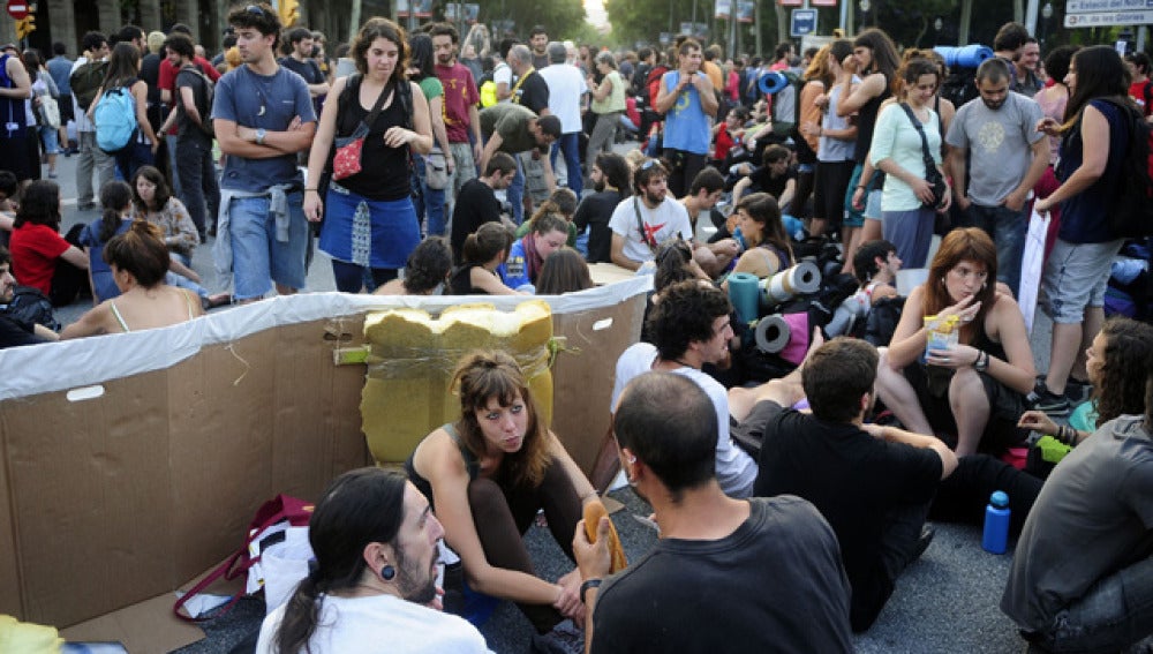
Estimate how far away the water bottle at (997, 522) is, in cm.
436.7
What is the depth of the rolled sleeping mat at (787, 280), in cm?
562.1
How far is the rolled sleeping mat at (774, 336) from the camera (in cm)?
539.8
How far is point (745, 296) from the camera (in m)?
5.875
